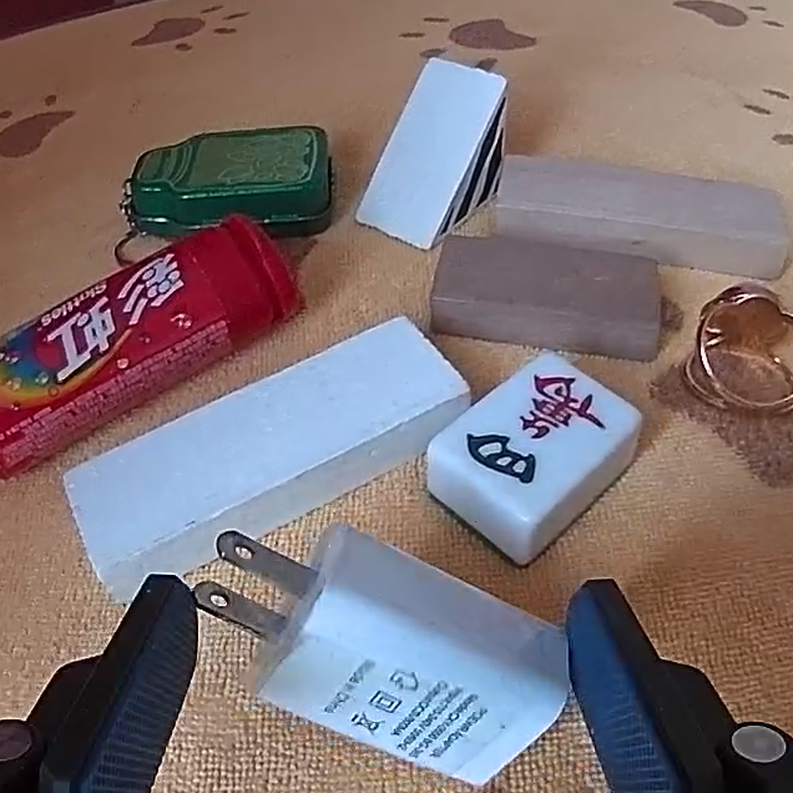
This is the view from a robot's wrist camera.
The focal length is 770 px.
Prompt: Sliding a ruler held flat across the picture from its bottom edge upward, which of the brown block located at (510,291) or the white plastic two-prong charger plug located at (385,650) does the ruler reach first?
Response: the white plastic two-prong charger plug

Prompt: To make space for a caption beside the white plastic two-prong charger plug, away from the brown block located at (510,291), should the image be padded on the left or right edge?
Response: left

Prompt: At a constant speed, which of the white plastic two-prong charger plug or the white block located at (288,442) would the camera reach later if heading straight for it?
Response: the white block

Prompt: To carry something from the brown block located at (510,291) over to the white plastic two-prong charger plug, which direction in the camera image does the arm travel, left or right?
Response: left

